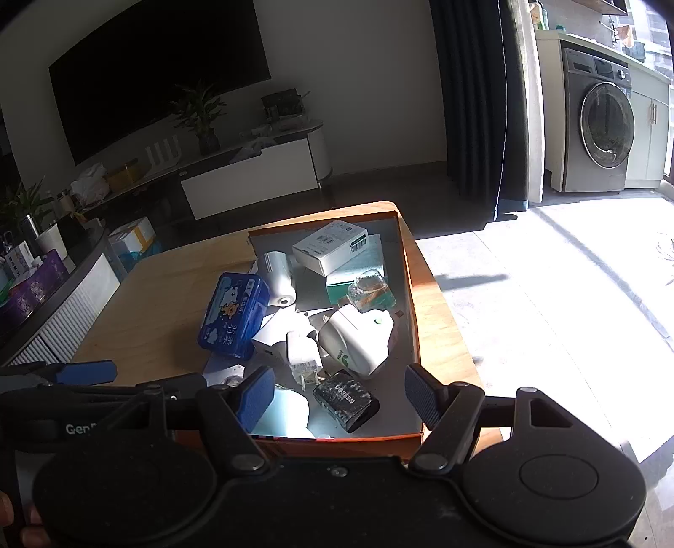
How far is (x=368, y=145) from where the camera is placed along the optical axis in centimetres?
158.4

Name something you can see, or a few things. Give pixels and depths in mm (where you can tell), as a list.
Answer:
- black charger [346,400]
- white roll [276,276]: 356 mm
- blue printed case [234,314]: 321 mm
- shallow orange box [403,344]
- white carton [331,244]: 363 mm

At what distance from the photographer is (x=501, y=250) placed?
3.397 ft

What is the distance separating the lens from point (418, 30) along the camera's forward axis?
44.65 inches

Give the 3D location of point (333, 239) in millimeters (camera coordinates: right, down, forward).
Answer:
(-6, -67, 371)

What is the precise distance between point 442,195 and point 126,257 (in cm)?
154.3

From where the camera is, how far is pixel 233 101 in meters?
1.36

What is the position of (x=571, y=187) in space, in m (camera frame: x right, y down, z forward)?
(1.227, -0.570, 1.254)

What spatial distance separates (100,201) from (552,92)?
2.42 m

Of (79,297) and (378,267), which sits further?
(79,297)

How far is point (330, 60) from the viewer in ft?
4.15

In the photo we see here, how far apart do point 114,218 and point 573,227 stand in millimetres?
2261

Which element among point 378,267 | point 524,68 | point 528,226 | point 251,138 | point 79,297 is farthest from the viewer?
point 251,138

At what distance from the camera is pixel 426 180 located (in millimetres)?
1609

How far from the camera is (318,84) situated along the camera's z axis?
1349mm

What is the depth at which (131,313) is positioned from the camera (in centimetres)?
45.0

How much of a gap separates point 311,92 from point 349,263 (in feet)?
4.70
